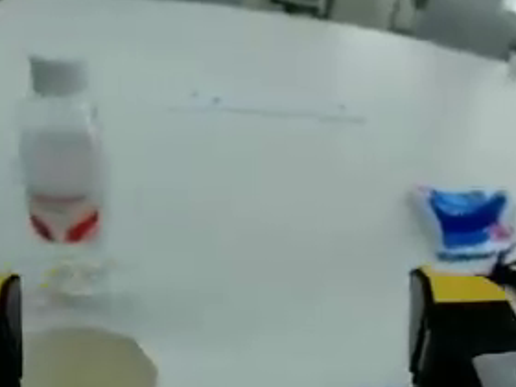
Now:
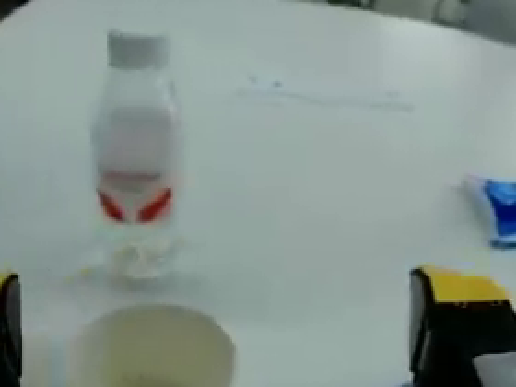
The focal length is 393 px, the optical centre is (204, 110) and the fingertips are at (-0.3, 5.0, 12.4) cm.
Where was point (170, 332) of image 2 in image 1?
[92, 353]
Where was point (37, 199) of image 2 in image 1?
out of view
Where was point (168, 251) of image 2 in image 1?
[100, 270]
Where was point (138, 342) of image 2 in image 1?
[64, 362]
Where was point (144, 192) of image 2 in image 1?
[70, 214]
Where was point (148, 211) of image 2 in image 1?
[75, 231]
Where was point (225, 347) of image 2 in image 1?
[147, 369]
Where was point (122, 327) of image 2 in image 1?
[51, 346]
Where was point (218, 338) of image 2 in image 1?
[140, 360]
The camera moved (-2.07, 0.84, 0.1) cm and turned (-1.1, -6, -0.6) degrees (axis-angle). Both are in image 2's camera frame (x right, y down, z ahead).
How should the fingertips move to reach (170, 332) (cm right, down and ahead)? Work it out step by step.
In image 1: (92, 353)
Lens distortion: too large to triangulate
Estimated depth ≈ 16.3 cm
Right of the camera ≈ -1.6 cm
Down from the camera ≈ 10.4 cm
Offset = (right, down, depth) − fingertips = (-1.6, 10.4, 16.3) − (-0.3, 5.0, 12.4) = (-1.3, 5.4, 3.9) cm
Between the fingers? no
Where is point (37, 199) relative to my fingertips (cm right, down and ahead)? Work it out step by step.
In image 1: out of view, so can't triangulate
Estimated depth ≈ 31.7 cm
Right of the camera ≈ -14.7 cm
Down from the camera ≈ 7.8 cm
Offset = (right, down, depth) − fingertips = (-14.7, 7.8, 31.7) − (-0.3, 5.0, 12.4) = (-14.4, 2.8, 19.3) cm
Between the fingers? no
